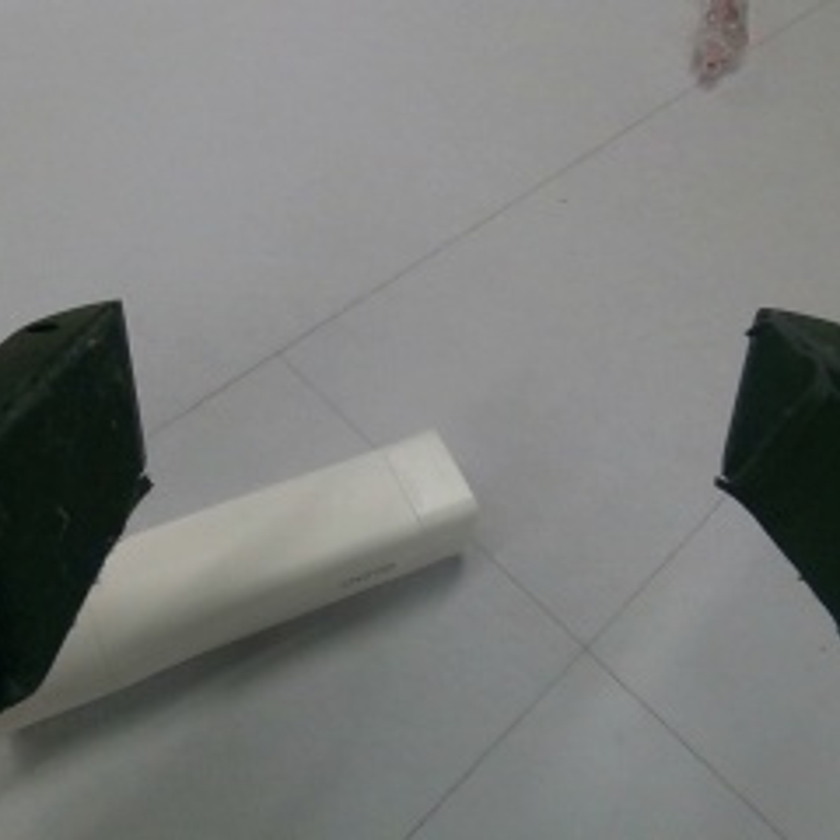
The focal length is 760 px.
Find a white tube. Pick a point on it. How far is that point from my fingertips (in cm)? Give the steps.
Where the fingertips would meet: pixel (419, 387), depth ~ 10.8 cm
White tube: pixel (341, 530), depth ~ 13.1 cm
Ahead = object depth - fingertip depth = 13.1 - 10.8 = 2.3 cm
Right of the fingertips ~ -1.2 cm
Down from the fingertips ~ 2.4 cm
Distance = sqrt(ahead**2 + right**2 + down**2) = sqrt(2.3**2 + (-1.2)**2 + 2.4**2) = 3.5 cm
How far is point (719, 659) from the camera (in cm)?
14.2
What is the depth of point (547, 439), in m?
0.17
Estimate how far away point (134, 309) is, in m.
0.18
